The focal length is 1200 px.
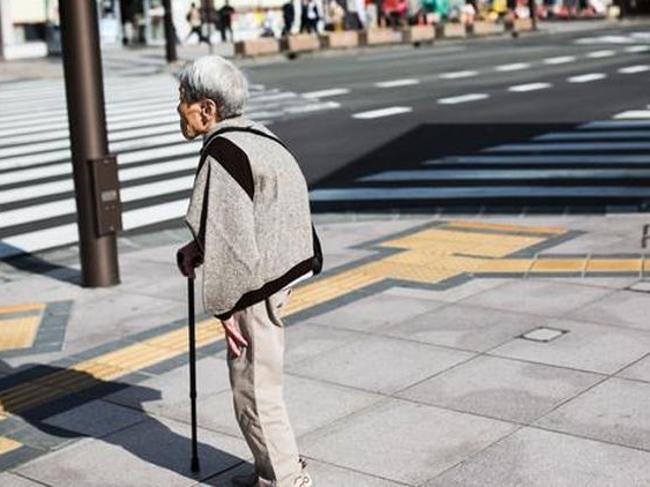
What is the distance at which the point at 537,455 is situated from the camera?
520 cm

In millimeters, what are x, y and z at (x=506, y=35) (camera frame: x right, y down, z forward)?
(7484, -8604, 49371)

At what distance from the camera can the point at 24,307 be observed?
8579 millimetres

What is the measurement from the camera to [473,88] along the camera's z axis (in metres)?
25.0

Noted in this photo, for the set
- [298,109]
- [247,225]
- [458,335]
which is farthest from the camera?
[298,109]

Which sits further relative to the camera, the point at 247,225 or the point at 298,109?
the point at 298,109

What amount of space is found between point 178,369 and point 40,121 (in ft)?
53.7

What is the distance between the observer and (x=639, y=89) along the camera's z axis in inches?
917

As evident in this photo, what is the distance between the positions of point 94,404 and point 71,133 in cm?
321

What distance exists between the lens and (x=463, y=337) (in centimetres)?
709

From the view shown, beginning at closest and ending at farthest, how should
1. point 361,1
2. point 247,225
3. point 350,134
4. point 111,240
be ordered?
1. point 247,225
2. point 111,240
3. point 350,134
4. point 361,1

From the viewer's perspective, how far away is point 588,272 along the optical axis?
856cm

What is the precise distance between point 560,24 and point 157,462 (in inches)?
2216

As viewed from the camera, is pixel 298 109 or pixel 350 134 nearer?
pixel 350 134

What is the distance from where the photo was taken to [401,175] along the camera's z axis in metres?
14.1

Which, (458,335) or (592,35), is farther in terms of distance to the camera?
(592,35)

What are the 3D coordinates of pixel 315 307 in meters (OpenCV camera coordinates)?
(-0.06, 0.43, 8.04)

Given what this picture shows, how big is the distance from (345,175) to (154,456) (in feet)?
29.8

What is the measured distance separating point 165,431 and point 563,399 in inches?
77.0

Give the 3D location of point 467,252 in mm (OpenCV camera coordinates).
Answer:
(1133, 69, 9539)

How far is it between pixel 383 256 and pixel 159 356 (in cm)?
291

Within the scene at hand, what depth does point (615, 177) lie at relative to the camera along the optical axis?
13.3 m

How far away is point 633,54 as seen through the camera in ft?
111
